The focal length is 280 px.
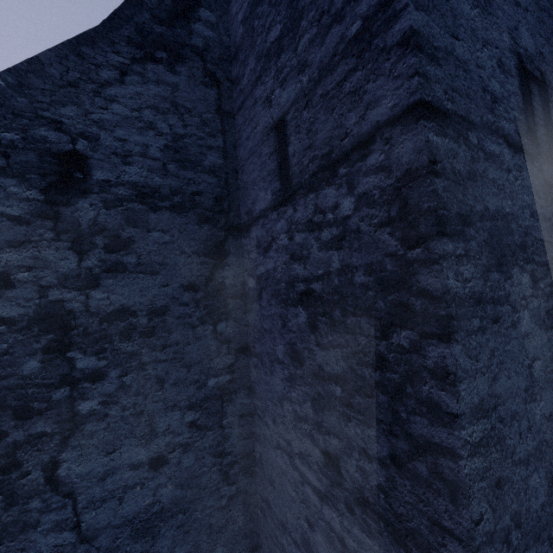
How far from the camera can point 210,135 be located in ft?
11.8

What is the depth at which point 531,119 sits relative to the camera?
2.26m

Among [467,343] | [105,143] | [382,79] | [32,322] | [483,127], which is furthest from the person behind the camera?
[105,143]

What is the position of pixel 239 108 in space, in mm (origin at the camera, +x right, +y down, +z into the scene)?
(-484, -2216, 3646)

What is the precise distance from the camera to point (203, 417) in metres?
3.16

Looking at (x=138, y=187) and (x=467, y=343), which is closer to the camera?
(x=467, y=343)

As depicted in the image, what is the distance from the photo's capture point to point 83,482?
8.47ft

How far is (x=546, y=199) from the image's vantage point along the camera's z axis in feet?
7.30

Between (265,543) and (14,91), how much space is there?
542 centimetres

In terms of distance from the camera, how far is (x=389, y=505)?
1.69 meters

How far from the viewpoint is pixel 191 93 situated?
353 centimetres

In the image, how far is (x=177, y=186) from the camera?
331cm

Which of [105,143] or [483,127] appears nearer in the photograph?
[483,127]

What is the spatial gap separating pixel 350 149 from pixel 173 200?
2.20 m

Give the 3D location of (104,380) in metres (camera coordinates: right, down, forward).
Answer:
(-1.71, 1.04, 2.75)

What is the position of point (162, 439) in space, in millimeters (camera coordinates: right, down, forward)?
(-1215, 1729, 2936)

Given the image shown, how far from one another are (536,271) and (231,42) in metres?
4.52

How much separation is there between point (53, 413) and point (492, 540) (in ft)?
10.9

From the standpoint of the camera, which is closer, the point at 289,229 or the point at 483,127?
the point at 483,127

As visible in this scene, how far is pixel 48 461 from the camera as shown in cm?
248

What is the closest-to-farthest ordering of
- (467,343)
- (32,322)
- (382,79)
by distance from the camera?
(467,343) < (382,79) < (32,322)

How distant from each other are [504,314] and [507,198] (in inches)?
31.9

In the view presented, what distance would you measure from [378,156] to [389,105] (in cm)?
28
